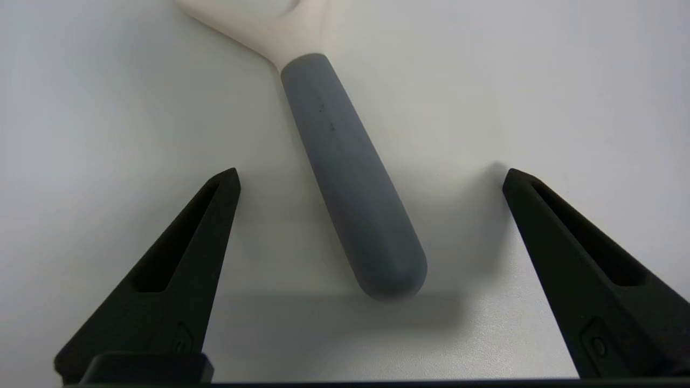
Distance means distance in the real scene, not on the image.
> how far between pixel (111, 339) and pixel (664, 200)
7.2 inches
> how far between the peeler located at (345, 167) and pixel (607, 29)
4.8 inches
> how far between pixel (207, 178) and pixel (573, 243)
4.7 inches
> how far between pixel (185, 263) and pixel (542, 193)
4.0 inches
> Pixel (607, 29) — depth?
5.4 inches
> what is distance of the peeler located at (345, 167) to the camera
4.5 inches
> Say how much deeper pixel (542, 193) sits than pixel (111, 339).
1.7 inches
